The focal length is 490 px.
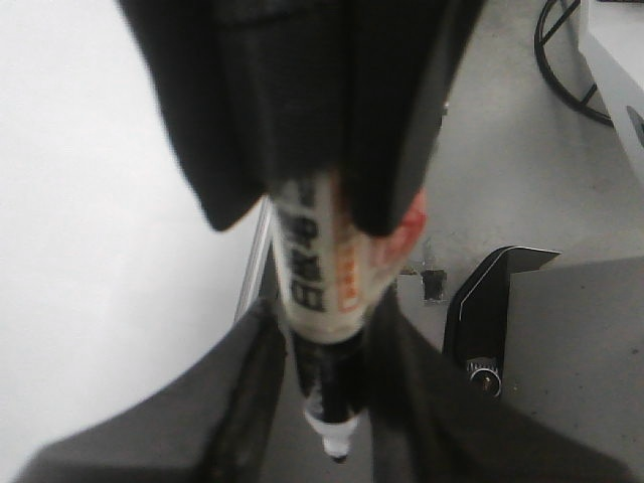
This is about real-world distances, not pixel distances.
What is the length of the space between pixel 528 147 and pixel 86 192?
1118 millimetres

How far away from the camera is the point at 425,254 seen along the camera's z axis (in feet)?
3.797

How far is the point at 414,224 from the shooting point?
0.078m

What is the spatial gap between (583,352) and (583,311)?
0.168 ft

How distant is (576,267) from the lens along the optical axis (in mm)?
659

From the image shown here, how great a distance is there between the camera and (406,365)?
0.284 feet

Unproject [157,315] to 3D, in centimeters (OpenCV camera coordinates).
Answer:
(-11.9, 6.9, 35.7)

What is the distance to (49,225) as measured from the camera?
0.307 metres

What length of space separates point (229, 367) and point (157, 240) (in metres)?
0.293

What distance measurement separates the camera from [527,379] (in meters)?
0.733

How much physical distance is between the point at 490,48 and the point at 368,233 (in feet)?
4.684

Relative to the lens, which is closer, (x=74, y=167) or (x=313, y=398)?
(x=313, y=398)

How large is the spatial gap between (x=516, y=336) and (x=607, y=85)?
52.4cm

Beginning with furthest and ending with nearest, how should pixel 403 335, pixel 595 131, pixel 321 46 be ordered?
pixel 595 131 > pixel 403 335 > pixel 321 46

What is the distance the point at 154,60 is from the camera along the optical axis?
0.046 meters

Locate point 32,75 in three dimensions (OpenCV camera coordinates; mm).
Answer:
(-173, -85, 297)

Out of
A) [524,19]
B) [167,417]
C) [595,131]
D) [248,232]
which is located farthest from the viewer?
[524,19]

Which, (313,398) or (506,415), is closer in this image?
(506,415)

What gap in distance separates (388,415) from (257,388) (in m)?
0.023

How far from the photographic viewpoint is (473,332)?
3.077 ft

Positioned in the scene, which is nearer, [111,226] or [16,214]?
[16,214]

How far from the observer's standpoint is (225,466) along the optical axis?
6.4cm

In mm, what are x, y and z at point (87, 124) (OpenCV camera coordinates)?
(-152, -61, 321)
